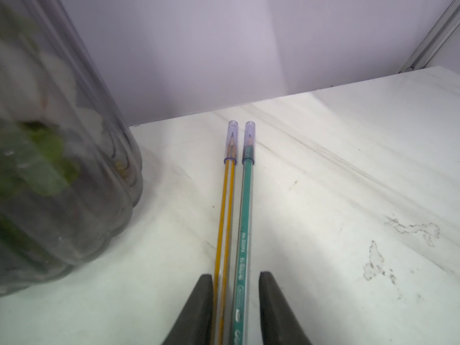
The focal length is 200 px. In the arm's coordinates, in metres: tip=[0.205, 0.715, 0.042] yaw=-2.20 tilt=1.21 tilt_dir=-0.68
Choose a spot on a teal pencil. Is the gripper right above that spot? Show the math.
Teal pencil: at (238, 335)
Spot straight below the gripper: (230, 292)
Gap right in the image ~ 0.004 m
Gap up in the image ~ -0.018 m
Image right, in the arm's axes = (cos(yaw), sin(yaw)) = (cos(-2.20), sin(-2.20)) = (-0.589, -0.808)
Image up, in the arm's axes = (-sin(yaw), cos(yaw)) = (0.808, -0.589)
Move = gap right * image right + gap up * image up = 0.004 * (-0.589, -0.808) + (-0.018) * (0.808, -0.589) = (-0.017, 0.007) m
Goal = tip + move = (0.205, 0.715) + (-0.017, 0.007) = (0.188, 0.722) m
Distance to move = sqrt((-0.017)**2 + 0.007**2) = 0.018 m
Lined up (within 0.02 m)? 0.018 < 0.02, so yes
